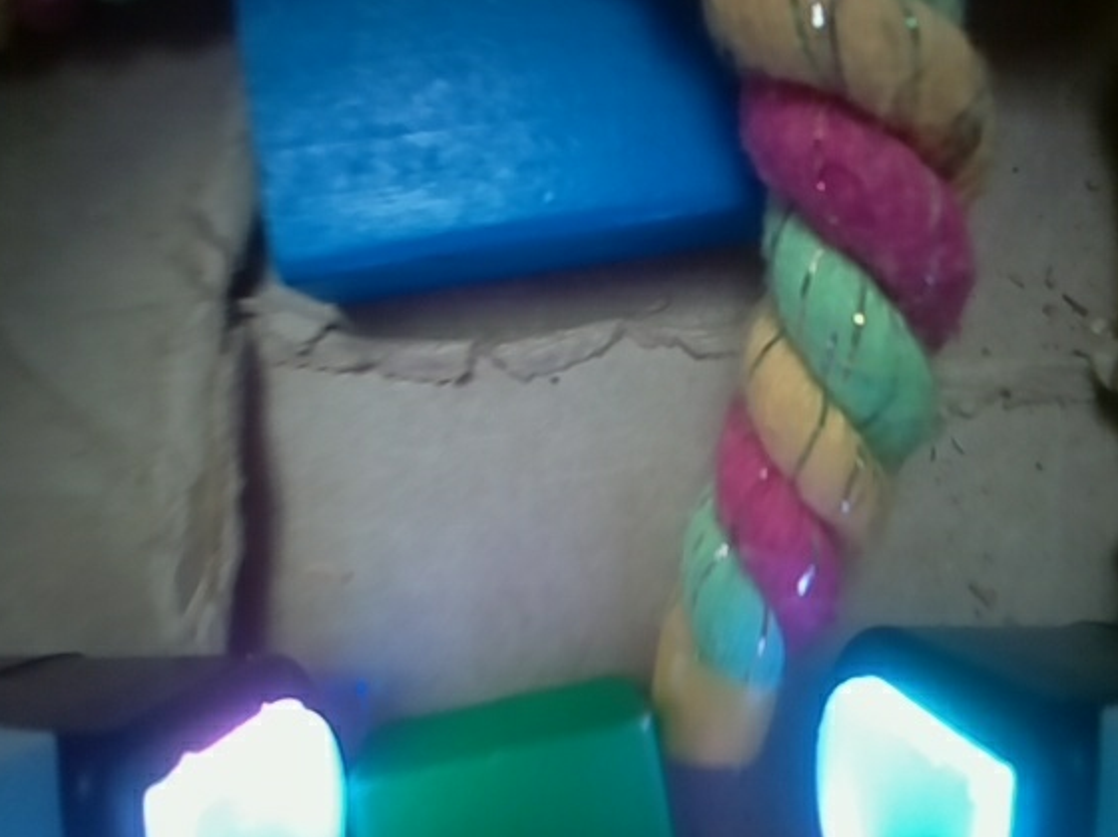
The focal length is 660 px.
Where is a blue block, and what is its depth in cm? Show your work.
Location: (481, 138)
Edge pixels: (253, 146), (729, 83)
Apparent size = sqrt((729 - 253)^2 + (146 - 83)^2) = 480 px
True size ≈ 4.1 cm
Depth = focal length * true size / apparent size = 660 * 4.1 / 480 = 5.6 cm
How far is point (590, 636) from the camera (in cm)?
6.1
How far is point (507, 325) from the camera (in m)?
0.064
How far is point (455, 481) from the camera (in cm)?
6.3
